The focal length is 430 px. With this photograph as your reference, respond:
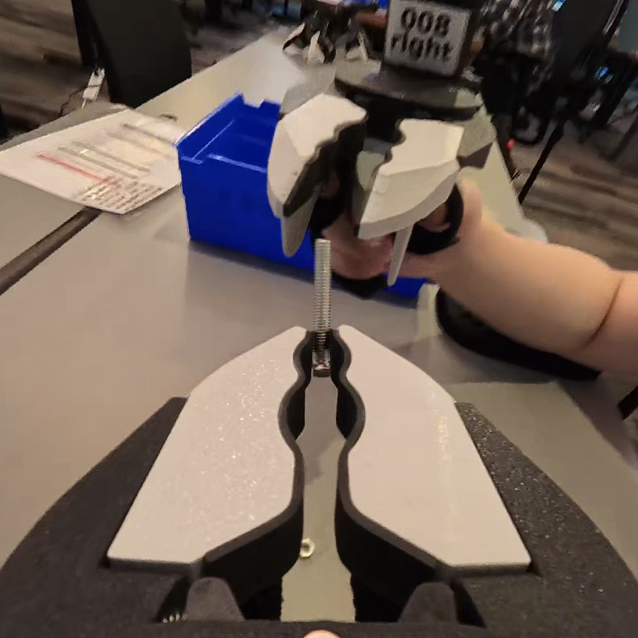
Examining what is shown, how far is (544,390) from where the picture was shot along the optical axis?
1.383 feet

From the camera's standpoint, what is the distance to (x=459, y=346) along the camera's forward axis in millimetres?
445

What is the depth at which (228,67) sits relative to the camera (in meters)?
1.194

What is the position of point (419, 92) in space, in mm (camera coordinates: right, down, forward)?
(48, -108, 218)

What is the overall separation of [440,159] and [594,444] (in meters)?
0.342

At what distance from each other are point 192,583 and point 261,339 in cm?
33.9

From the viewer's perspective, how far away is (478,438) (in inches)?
3.32

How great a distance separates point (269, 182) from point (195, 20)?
543.2 cm

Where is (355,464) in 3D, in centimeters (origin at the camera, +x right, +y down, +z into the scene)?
(0.7, 2.7, 7.7)

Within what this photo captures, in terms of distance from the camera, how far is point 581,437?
381mm

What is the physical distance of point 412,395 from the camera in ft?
0.317

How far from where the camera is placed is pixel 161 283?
42.8 cm

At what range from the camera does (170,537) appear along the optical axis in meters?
0.064

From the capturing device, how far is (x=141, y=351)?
357 mm

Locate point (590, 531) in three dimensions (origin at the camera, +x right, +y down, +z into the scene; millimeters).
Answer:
(43, 34, 65)
